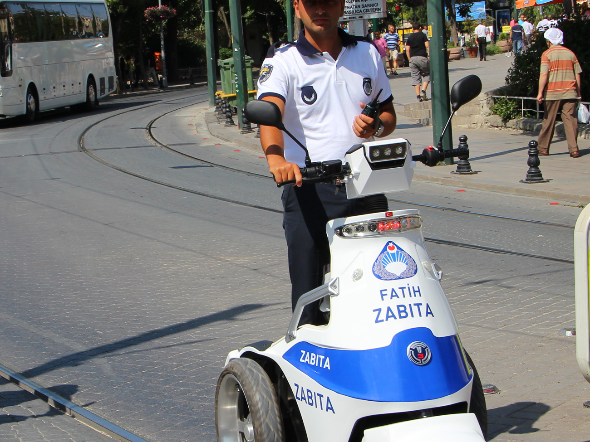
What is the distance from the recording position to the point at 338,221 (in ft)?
12.9

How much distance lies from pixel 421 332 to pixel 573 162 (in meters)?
12.3

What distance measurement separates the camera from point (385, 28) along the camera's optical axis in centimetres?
4470

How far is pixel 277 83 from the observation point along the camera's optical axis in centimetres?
430

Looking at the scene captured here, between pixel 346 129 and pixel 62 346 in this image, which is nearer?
pixel 346 129

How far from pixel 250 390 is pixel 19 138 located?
21.5m

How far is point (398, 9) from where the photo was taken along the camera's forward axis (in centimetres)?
5131

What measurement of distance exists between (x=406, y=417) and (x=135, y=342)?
137 inches

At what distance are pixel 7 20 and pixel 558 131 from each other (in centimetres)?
1551

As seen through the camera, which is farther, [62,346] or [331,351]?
[62,346]

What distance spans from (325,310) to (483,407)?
0.67 meters

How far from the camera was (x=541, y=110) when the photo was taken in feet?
63.0

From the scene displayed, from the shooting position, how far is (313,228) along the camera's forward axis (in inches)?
171

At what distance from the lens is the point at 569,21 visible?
2060cm

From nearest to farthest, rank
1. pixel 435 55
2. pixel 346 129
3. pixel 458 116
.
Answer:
pixel 346 129 → pixel 435 55 → pixel 458 116

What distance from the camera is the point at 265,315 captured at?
745 centimetres

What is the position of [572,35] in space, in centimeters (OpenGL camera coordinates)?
(507, 340, -2017)

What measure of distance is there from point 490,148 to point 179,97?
926 inches

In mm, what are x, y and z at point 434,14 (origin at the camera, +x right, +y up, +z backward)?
(1978, 2952, -15533)

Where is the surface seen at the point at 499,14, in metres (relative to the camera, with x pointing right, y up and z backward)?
(13.37, 13.64, -72.13)

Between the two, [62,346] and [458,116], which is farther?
[458,116]

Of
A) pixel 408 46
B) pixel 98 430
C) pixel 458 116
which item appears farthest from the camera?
pixel 408 46

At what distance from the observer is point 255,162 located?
703 inches
